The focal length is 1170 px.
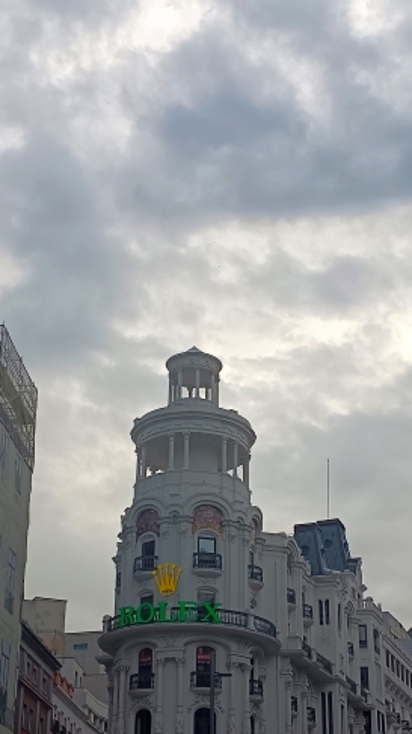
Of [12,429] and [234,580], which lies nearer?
[12,429]

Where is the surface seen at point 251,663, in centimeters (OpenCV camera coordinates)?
(242, 1585, 6140)

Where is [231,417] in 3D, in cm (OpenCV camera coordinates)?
(145, 291, 6639)

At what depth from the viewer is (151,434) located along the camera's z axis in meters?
67.0

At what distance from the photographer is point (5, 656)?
4847 centimetres

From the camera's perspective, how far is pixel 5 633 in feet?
160

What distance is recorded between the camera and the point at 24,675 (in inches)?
2281

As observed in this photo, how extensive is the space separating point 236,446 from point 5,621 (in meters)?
21.7

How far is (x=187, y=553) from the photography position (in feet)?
207

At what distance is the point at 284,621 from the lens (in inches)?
2637

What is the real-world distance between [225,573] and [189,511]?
3945mm

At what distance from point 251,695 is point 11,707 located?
16196mm

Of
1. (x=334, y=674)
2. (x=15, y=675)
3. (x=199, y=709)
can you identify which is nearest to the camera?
(x=15, y=675)

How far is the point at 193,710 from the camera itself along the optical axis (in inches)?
2329

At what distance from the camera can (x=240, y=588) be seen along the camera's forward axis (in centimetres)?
6349

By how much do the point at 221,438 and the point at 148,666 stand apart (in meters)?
13.5

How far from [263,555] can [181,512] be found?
7444mm

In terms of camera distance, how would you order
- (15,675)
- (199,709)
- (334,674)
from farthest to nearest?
(334,674)
(199,709)
(15,675)

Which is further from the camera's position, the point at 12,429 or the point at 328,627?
the point at 328,627

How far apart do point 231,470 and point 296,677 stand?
41.9 ft

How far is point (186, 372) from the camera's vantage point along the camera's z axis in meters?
69.2

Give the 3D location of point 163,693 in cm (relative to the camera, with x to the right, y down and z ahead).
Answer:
(-219, 1694, 5940)

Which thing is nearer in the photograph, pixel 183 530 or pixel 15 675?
pixel 15 675
